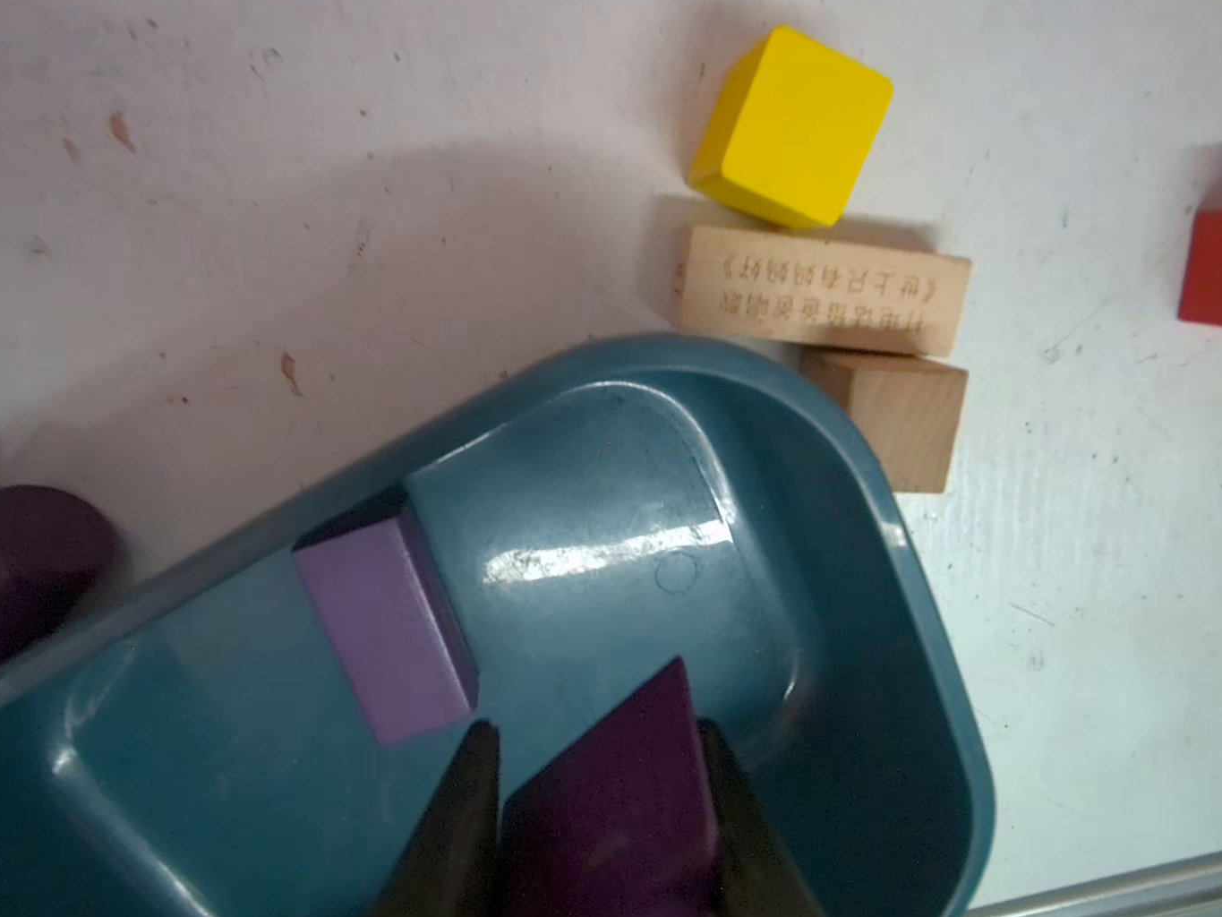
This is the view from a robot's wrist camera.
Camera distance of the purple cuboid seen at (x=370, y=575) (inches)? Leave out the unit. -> 6.2
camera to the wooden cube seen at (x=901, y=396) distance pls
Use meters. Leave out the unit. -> 0.144
